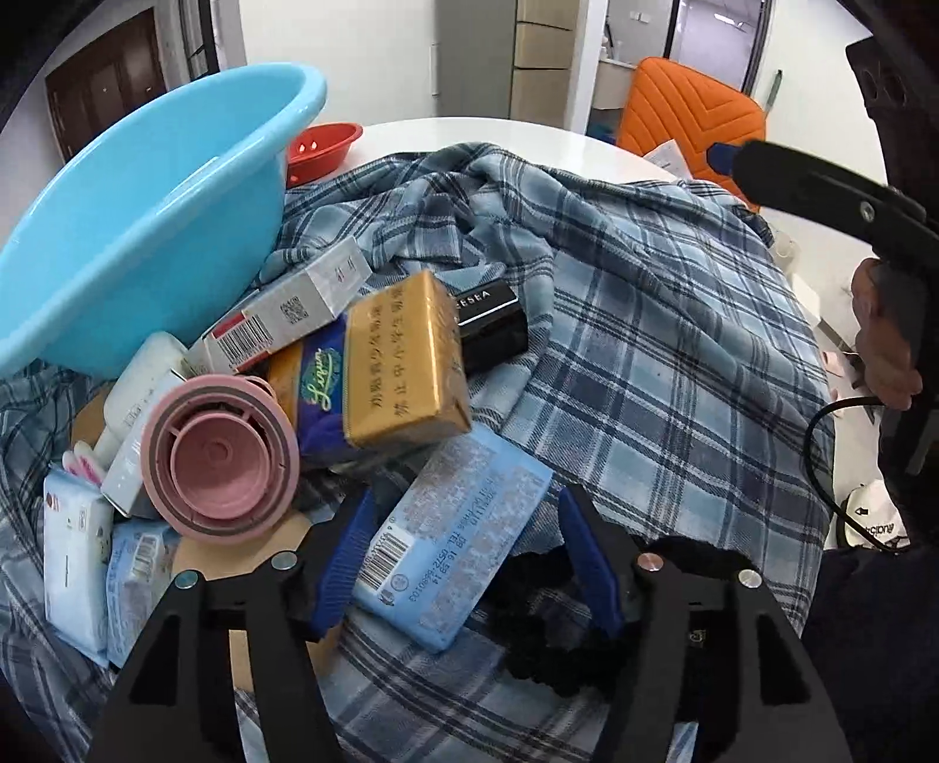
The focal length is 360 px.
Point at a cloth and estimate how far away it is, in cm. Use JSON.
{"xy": [645, 328], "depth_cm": 19.2}
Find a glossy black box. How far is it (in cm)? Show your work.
Pixel: (490, 320)
Edges: (475, 288), (502, 362)
Size in the image = √((502 - 475)² + (362 - 288)²) = 79 px
Physical size ≈ 3.6 cm
Depth = focal length × physical size / size in the image = 360 × 3.6 / 79 = 16.4 cm
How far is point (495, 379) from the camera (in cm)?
16.3
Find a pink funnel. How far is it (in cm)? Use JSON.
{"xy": [219, 458], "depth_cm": 9.6}
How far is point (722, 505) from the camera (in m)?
0.136
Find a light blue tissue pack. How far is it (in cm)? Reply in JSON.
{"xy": [452, 534], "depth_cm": 11.1}
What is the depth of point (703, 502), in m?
0.138
